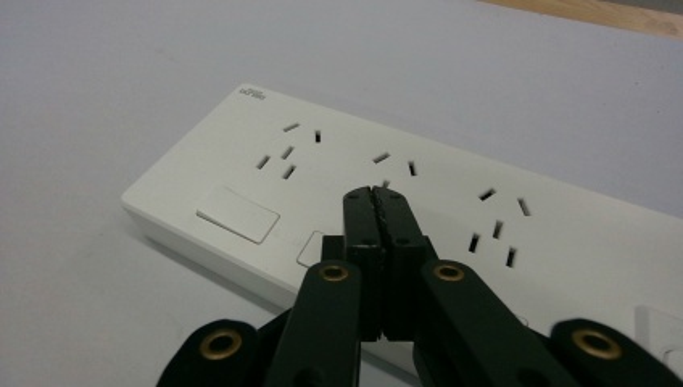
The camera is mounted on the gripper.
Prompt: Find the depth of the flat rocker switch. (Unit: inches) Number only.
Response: 5.1

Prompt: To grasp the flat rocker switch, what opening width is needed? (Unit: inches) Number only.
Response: 0.5

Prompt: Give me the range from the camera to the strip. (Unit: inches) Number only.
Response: 5.8

